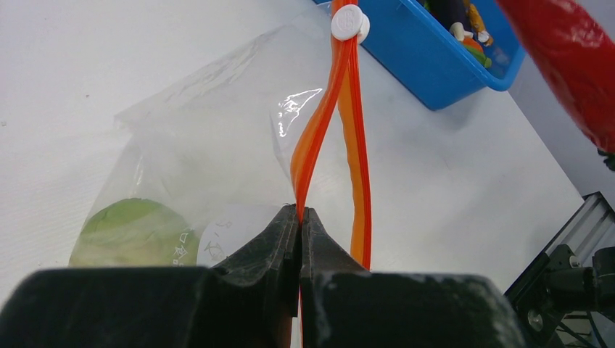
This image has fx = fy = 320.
- distance between the green round food at (129, 233) and the spot at pixel (68, 183): 7.8 cm
- 3D distance between the spot at pixel (558, 144) and the spot at pixel (120, 172): 81.1 cm
- the green round food at (129, 233) depth estimate: 30.7 cm
- the spot at pixel (318, 264) observed depth: 8.1 cm
- depth to the spot at pixel (367, 43): 53.4 cm
- measured distance the spot at pixel (252, 171) to the spot at pixel (507, 189): 46.0 cm
